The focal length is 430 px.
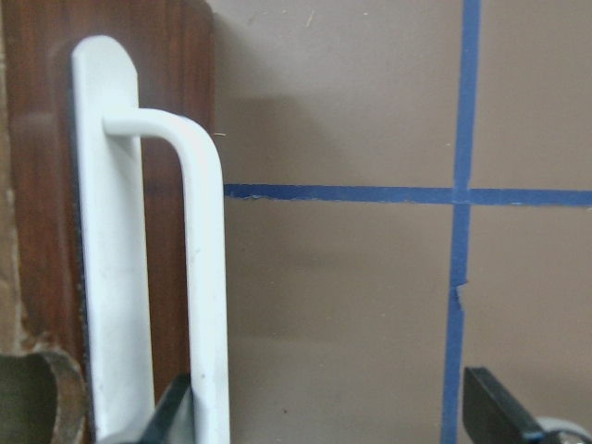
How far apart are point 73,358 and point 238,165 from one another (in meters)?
0.167

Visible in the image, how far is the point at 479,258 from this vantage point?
0.259 m

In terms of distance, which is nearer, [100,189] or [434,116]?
[100,189]

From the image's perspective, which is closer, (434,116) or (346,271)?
(434,116)

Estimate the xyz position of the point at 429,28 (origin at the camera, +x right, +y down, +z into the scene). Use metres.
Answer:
(0.076, -0.113, 0.253)

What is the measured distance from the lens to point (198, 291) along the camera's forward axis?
14.0 cm

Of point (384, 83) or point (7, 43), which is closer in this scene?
point (7, 43)

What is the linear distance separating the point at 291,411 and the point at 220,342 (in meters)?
0.179

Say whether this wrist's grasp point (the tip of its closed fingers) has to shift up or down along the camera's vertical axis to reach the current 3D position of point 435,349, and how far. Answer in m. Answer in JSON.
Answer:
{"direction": "down", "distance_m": 0.022}

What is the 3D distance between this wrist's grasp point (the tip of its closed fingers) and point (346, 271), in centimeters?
12.2

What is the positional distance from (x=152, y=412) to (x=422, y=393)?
0.173 m

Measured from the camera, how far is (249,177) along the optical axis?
28.6cm

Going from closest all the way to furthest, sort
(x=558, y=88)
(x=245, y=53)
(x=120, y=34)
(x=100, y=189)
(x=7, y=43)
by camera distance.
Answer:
(x=7, y=43) < (x=100, y=189) < (x=120, y=34) < (x=558, y=88) < (x=245, y=53)

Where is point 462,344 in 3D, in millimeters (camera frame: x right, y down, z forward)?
(100, 78, 266)

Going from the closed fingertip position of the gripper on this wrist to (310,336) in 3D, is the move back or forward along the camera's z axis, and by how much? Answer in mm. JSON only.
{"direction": "forward", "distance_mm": 128}

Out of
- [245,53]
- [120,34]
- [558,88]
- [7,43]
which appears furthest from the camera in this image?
[245,53]

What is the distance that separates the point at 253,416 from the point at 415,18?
11.13 inches

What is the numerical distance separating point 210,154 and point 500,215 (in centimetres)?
18.7

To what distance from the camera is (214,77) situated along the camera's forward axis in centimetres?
28.4

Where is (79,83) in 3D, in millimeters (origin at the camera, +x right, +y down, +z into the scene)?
(-75, -46, 145)

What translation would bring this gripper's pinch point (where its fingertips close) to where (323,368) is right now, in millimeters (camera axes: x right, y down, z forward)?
(4, 40, 128)

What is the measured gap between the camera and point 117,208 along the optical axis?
0.513ft

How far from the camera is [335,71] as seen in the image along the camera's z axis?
0.267 meters

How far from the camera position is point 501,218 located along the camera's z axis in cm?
25.4

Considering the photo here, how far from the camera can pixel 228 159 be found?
288 mm

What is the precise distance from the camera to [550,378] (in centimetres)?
25.7

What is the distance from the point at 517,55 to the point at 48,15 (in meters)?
0.233
